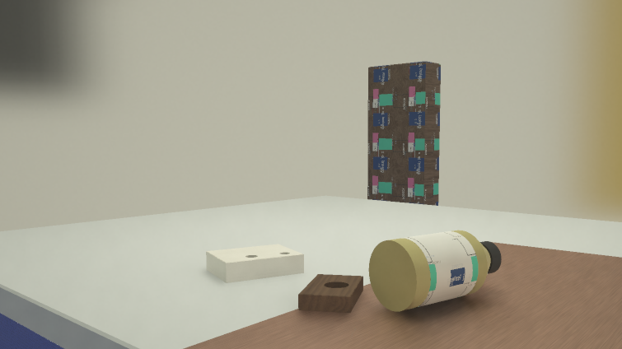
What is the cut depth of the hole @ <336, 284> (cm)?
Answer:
0.5
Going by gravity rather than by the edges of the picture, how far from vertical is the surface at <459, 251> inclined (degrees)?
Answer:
37
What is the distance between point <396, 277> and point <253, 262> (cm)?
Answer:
17.0
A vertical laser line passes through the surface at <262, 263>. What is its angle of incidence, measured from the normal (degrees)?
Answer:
89
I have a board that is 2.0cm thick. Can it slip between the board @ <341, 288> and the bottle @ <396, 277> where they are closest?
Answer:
no
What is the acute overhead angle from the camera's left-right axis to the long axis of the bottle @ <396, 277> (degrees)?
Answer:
34
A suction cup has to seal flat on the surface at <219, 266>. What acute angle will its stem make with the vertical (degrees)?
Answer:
90
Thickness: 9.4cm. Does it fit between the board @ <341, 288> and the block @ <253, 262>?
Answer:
no
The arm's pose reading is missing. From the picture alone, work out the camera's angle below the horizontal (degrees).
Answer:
4
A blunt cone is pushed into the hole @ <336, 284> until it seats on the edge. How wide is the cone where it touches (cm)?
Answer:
2.1
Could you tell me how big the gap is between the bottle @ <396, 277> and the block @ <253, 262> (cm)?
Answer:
12.4
